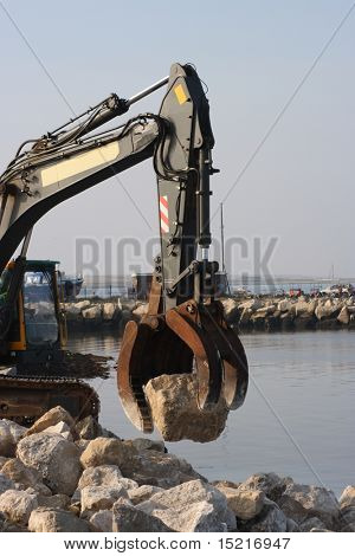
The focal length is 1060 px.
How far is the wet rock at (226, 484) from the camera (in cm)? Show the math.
Edge pixels: (211, 482), (238, 485)
True size ≈ 28.7 cm
Apparent size = sqrt((238 - 211)^2 + (485 - 482)^2) = 27 px
Depth = focal length * true size / apparent size = 1060 * 28.7 / 27 = 1126.7 cm
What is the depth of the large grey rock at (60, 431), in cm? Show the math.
Edge pixels: (44, 430), (73, 439)
True size ≈ 33.5 cm
Apparent size = sqrt((73 - 44)^2 + (439 - 430)^2) = 30 px
Depth = focal length * true size / apparent size = 1060 * 33.5 / 30 = 1183.7 cm
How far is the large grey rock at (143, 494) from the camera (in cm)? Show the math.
Edge pixels: (129, 500), (163, 489)
True size ≈ 31.2 cm
Apparent size = sqrt((163 - 129)^2 + (500 - 489)^2) = 36 px
Depth = focal length * true size / apparent size = 1060 * 31.2 / 36 = 918.7 cm
